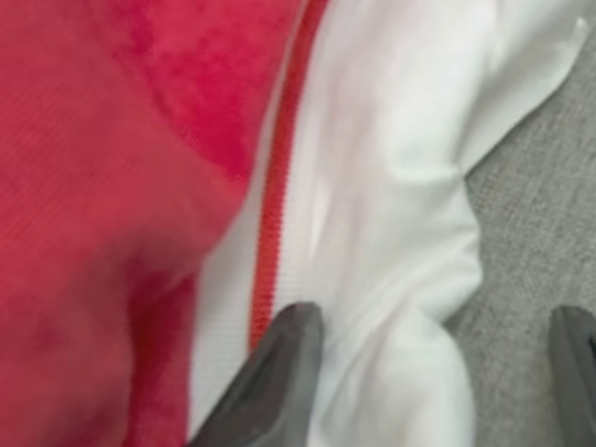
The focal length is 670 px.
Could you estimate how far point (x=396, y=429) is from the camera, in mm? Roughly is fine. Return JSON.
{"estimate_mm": 79}
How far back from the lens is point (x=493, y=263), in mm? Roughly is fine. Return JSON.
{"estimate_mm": 103}
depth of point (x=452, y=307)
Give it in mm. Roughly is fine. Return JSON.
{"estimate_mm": 93}
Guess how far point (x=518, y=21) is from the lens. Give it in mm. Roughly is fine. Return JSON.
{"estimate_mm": 105}
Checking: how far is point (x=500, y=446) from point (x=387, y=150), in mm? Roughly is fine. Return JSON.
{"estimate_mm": 46}
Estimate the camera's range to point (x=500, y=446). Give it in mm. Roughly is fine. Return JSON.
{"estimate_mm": 89}
